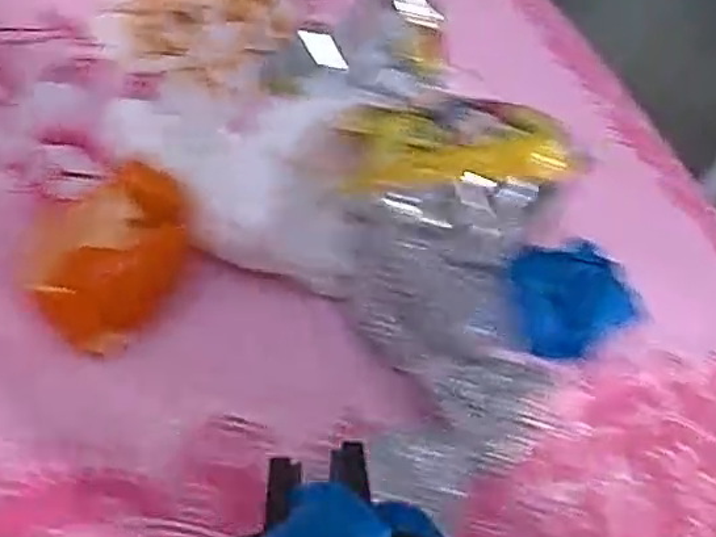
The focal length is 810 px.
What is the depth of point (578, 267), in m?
0.33
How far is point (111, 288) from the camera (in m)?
0.24
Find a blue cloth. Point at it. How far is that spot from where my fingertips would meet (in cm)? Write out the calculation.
Where the fingertips would meet: at (304, 491), depth ~ 13.1 cm
Blue cloth: at (573, 297), depth ~ 32.3 cm
Forward = object depth - fingertip depth = 32.3 - 13.1 = 19.2 cm
Right of the fingertips ~ 11.1 cm
Down from the fingertips ~ -2.8 cm
Distance = sqrt(forward**2 + right**2 + down**2) = sqrt(19.2**2 + 11.1**2 + (-2.8)**2) = 22.4 cm
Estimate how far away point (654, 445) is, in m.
0.32
